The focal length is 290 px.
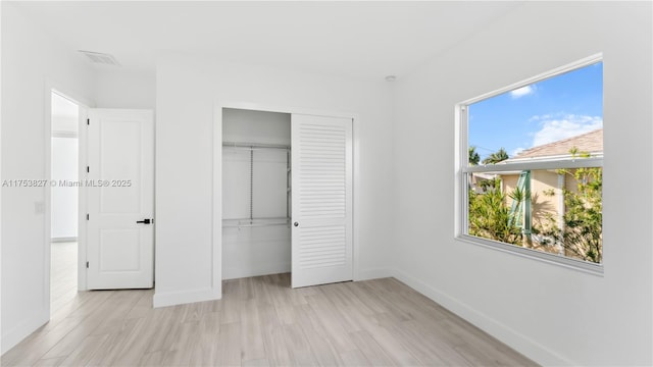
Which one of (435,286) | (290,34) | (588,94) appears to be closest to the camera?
(588,94)

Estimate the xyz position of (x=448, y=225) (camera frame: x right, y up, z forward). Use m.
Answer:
(1.22, -0.42, 2.89)

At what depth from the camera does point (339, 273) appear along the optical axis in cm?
362

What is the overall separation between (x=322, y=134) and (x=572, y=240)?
2523 millimetres

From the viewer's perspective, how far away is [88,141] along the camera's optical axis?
329cm

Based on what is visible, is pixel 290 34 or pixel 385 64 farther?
pixel 385 64

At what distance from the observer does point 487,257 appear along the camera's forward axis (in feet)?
8.04

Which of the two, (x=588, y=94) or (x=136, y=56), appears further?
(x=136, y=56)

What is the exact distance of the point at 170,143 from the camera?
2.96 metres

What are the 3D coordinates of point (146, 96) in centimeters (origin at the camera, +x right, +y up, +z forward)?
(-226, 110, 363)

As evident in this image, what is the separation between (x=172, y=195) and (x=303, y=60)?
6.49ft

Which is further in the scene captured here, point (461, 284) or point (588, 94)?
point (461, 284)

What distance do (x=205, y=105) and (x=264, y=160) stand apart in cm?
111

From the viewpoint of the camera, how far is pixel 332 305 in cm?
296

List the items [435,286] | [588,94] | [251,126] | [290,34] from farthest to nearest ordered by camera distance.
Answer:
[251,126]
[435,286]
[290,34]
[588,94]

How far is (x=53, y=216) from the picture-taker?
19.8 ft

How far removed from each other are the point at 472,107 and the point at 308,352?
8.47 ft

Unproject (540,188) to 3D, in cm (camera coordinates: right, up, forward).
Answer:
(159, -3, 214)

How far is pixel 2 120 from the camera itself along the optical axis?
81.7 inches

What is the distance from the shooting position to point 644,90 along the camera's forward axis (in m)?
1.51

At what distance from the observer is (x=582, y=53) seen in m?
1.78

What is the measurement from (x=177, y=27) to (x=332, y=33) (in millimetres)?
1338

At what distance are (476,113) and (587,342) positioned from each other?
189 cm
